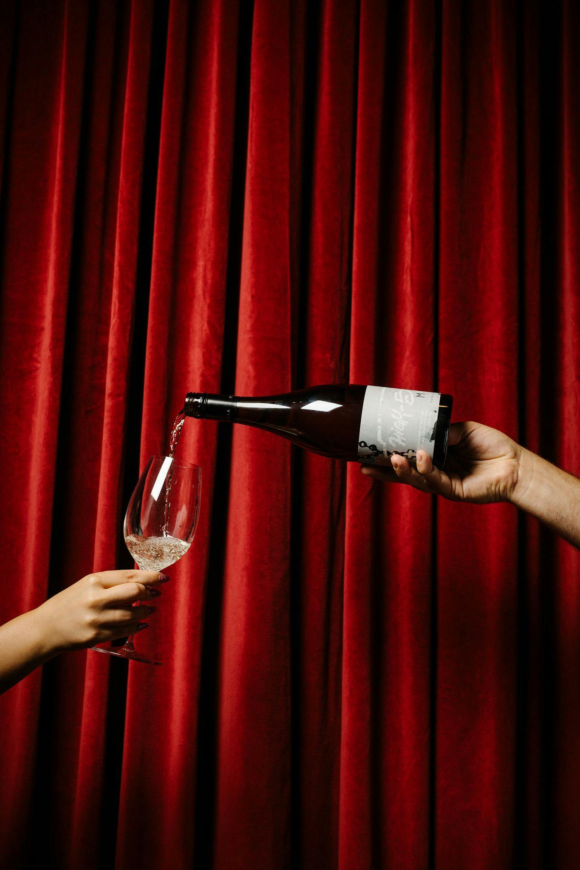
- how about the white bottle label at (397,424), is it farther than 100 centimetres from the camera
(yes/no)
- no
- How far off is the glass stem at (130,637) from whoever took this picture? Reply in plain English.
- The glass stem at (130,637) sits about 79 centimetres away.
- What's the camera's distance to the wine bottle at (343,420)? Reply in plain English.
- 88 centimetres from the camera.
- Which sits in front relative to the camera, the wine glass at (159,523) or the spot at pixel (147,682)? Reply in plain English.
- Pretty sure it's the wine glass at (159,523).
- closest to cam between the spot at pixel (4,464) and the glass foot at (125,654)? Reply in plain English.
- The glass foot at (125,654) is in front.
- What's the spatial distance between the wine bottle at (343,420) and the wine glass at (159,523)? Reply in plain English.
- It's about 26 centimetres.
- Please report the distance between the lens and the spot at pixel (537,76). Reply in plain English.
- Its depth is about 107 centimetres.
